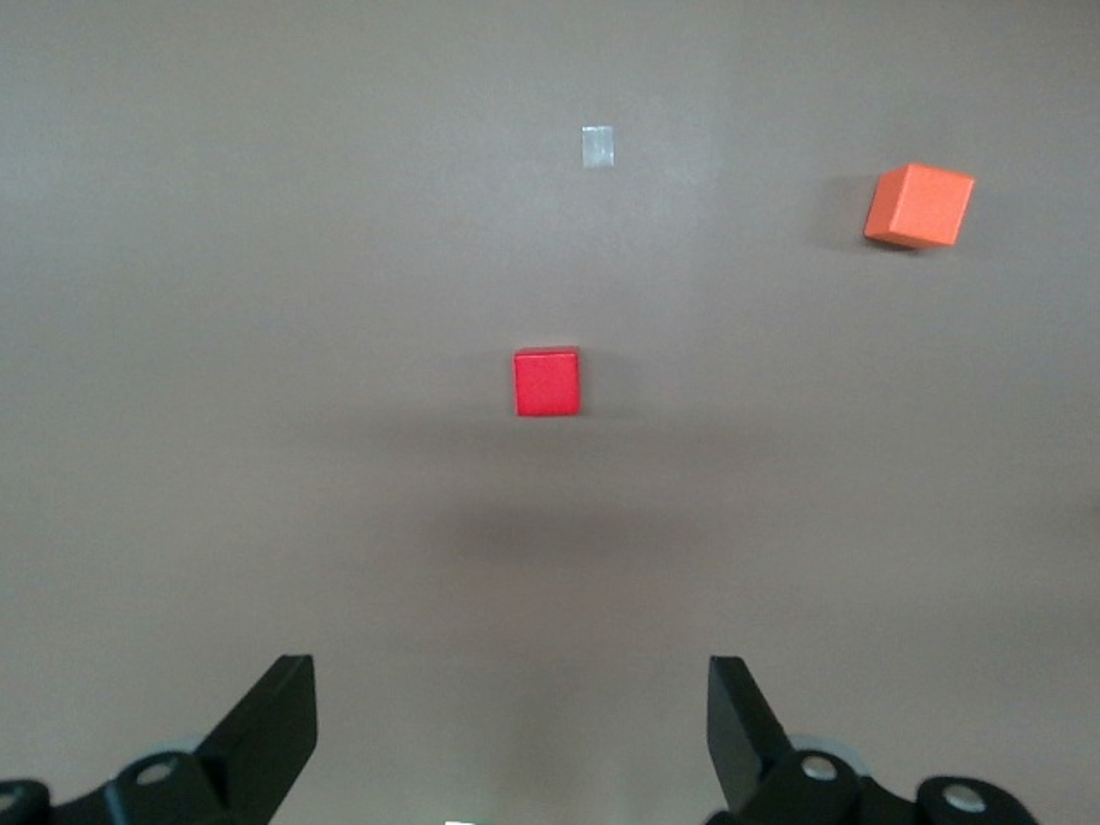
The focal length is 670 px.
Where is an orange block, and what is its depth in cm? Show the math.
Location: (918, 207)
Edge pixels: (910, 245), (928, 167)
Apparent size = √((928 − 910)² + (245 − 167)²) = 80 px
Real size ≈ 5.5 cm
Distance from the camera = focal length × real size / apparent size = 670 × 5.5 / 80 = 46.1 cm
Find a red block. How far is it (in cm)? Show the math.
Location: (547, 370)
Edge pixels: (547, 348), (547, 415)
Apparent size = 415 − 348 = 67 px
Real size ≈ 5.1 cm
Distance from the camera = focal length × real size / apparent size = 670 × 5.1 / 67 = 51.0 cm
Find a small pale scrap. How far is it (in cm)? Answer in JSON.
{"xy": [597, 138], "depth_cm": 51.3}
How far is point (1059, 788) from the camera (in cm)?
61.8
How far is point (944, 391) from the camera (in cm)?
54.4
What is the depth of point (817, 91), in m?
0.500
